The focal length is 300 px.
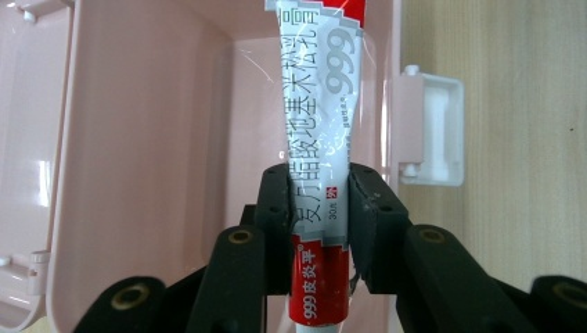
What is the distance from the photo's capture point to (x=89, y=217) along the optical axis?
0.163 m

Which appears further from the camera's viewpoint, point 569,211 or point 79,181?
point 569,211

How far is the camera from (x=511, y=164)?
0.690 feet

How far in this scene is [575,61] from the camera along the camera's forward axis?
0.679 feet

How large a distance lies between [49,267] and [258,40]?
0.220 metres

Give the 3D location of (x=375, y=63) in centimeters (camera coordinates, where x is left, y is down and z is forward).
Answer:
(-6.6, -8.3, 24.0)

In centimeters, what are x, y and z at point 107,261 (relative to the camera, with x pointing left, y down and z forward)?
(10.8, 5.5, 17.3)

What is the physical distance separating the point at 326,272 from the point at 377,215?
2.9cm

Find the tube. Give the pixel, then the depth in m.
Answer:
(319, 131), 0.085 m

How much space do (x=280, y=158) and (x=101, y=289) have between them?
0.488 feet

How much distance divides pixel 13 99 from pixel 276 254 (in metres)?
0.250

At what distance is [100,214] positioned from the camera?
170 mm

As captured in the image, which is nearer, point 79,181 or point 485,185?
point 79,181

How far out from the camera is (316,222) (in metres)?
0.090

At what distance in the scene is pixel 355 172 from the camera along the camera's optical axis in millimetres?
95

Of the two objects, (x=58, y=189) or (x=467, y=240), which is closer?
(x=58, y=189)

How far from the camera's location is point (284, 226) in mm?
75

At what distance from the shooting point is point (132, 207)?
0.627 feet
